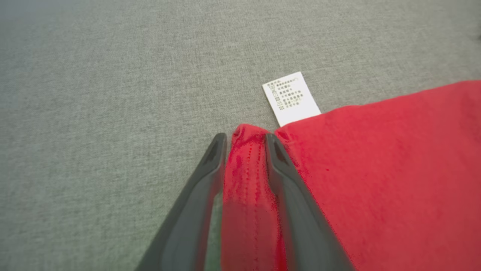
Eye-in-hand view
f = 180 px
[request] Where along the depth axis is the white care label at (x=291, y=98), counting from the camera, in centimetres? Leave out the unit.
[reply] 11.3
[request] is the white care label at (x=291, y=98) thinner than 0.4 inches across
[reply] Nope
